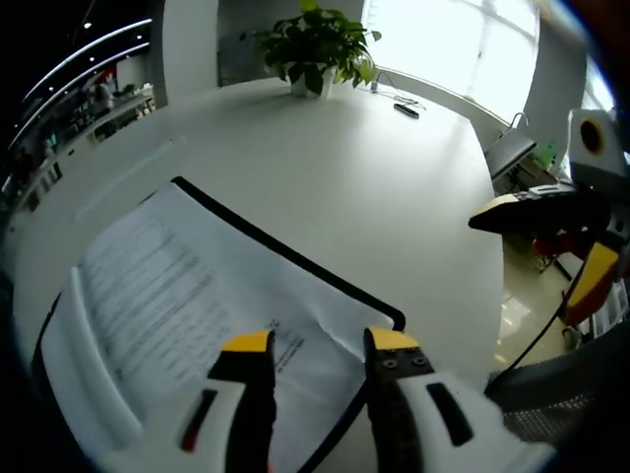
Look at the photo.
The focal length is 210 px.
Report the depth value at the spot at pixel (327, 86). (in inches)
Its depth is about 21.7 inches.

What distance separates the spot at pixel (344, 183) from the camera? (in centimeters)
24.3 centimeters or so.

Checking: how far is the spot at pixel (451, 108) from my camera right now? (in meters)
I'd estimate 1.401 meters.

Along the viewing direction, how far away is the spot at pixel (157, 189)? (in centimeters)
About 21.4 centimeters.

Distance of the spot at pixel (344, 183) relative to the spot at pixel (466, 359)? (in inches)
I get 8.9 inches.

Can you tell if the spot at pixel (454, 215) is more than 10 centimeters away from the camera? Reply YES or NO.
YES

